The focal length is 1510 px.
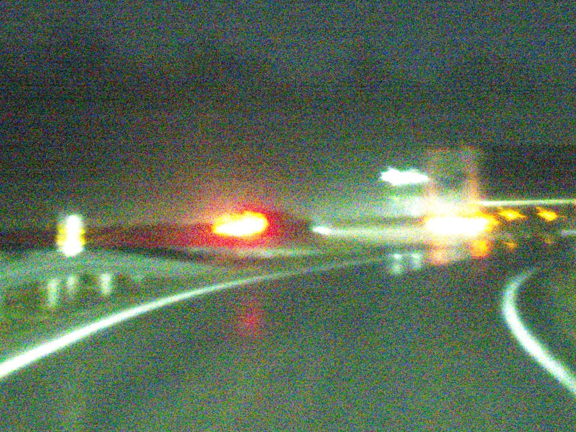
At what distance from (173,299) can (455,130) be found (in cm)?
4114

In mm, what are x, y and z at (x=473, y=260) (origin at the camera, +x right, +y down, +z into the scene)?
(7581, 1807, 61810)

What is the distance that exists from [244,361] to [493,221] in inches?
1914

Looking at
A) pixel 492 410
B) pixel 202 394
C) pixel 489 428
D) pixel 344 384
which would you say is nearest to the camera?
pixel 489 428

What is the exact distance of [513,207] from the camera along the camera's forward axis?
6330cm

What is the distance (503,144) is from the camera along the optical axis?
6278 centimetres

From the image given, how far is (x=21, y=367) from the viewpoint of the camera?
1351 cm

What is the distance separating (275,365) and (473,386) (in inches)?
91.3

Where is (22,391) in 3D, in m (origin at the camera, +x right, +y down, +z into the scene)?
(-2.08, 1.37, 11.89)

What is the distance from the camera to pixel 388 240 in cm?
4526

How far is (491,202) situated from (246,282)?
119 ft

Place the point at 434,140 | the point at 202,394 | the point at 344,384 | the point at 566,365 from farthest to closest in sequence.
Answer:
1. the point at 434,140
2. the point at 566,365
3. the point at 344,384
4. the point at 202,394

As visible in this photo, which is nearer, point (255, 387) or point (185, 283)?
point (255, 387)

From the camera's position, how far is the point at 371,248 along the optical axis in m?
45.0

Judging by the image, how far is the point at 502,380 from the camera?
12982mm

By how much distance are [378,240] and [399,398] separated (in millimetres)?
33840

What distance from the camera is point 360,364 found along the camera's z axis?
1390 cm

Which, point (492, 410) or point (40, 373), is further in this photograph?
point (40, 373)

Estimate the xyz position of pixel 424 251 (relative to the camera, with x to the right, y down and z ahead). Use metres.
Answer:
(5.69, 1.48, 63.14)

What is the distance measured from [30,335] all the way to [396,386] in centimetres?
558

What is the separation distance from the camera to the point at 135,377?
42.3 ft

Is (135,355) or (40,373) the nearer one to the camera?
(40,373)

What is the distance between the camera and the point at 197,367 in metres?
13.9
